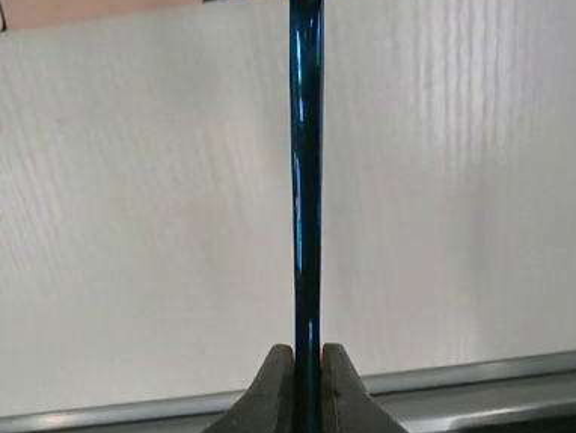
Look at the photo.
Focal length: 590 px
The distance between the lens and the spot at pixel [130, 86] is 22.6 centimeters.
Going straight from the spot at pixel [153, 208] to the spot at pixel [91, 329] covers 6.7 centimeters.
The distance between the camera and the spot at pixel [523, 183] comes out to 23.6 centimeters.
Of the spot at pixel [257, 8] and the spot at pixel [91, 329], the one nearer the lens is the spot at pixel [257, 8].
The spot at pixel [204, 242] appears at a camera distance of 24.9 centimeters.
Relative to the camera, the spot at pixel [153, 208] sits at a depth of 24.4 centimeters.
